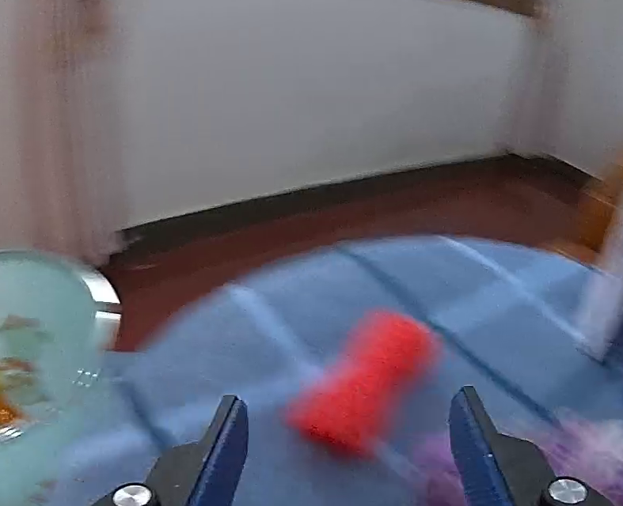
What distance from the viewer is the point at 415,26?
1.667m

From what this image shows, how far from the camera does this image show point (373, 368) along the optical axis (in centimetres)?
27.4

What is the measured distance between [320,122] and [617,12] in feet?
5.561

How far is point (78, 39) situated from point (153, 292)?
2.363 feet

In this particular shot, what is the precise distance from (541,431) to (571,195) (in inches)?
97.47

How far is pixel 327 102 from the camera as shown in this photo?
162.0 centimetres

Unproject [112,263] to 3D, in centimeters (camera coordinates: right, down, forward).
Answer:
(-60.5, 2.7, 140.1)

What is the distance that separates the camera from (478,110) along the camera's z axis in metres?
2.144

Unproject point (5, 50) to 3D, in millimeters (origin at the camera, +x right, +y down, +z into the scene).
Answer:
(-717, -477, 904)

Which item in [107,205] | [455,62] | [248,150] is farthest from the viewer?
[455,62]

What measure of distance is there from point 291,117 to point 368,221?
50.9 centimetres

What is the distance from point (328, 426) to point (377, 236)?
1538mm

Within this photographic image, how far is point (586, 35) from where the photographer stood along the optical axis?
2038 mm

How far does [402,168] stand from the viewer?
203.4 cm

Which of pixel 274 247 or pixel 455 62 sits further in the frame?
pixel 455 62

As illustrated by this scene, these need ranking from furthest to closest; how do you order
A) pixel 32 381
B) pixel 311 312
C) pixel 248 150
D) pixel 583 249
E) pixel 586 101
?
pixel 586 101, pixel 248 150, pixel 583 249, pixel 32 381, pixel 311 312

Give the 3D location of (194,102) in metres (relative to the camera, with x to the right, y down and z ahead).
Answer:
(-0.337, -0.432, 1.327)

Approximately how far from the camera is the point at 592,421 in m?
0.280

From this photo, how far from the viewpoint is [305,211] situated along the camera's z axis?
1797 millimetres

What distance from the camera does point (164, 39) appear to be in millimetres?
1169

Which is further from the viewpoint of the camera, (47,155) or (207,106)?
(207,106)

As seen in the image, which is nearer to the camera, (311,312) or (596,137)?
(311,312)

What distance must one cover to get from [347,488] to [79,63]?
1.049 m
